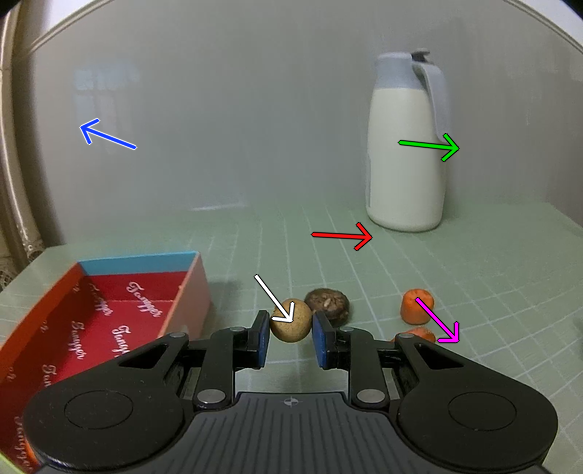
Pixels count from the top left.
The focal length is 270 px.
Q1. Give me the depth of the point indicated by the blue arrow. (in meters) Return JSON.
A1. {"estimate_m": 0.40}

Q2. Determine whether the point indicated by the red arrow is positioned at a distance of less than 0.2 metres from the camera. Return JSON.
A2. {"estimate": false}

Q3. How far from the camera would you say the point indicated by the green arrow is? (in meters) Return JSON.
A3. {"estimate_m": 0.44}

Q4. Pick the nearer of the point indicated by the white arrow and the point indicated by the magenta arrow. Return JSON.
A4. {"estimate": "point indicated by the white arrow"}

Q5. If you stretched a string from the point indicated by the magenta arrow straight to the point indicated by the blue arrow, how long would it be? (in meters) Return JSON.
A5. {"estimate_m": 0.71}

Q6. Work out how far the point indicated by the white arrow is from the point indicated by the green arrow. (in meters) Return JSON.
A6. {"estimate_m": 0.51}

